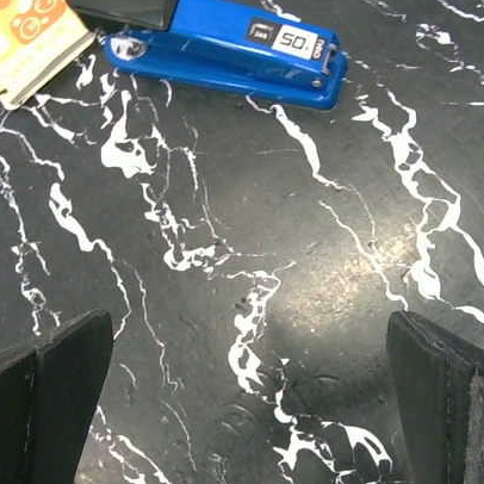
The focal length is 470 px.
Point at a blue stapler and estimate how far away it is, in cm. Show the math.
Position in the image: (175, 35)
Opposite edges: (76, 11), (345, 67)
Size in pixels = √((345 - 76)² + (67 - 11)²) = 275 px
True size ≈ 14.4 cm
Distance = focal length × true size / size in pixels = 470 × 14.4 / 275 = 24.6 cm
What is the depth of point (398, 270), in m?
0.24
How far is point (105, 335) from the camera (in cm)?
14.2
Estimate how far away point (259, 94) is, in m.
0.27
